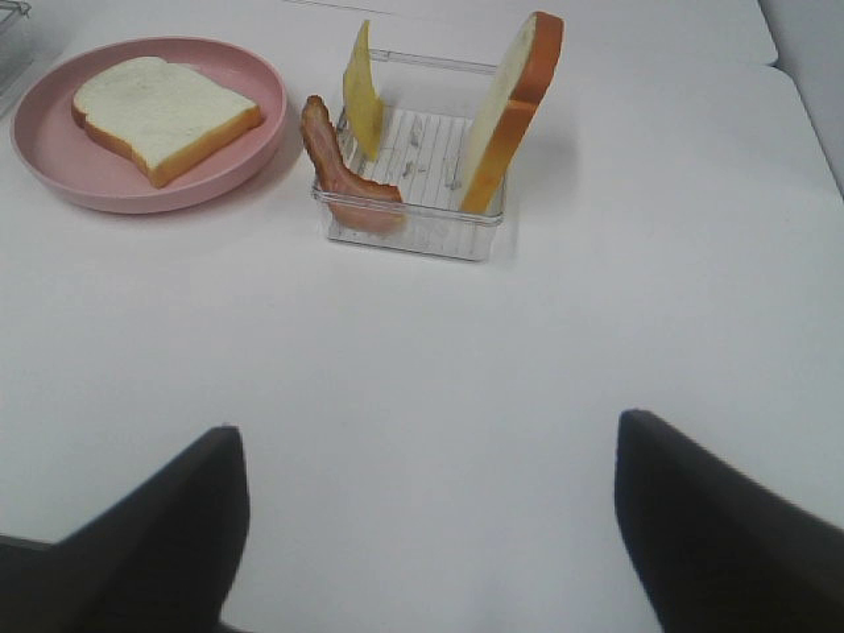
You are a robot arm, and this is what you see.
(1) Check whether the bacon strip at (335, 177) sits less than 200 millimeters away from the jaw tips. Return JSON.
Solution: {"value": false}
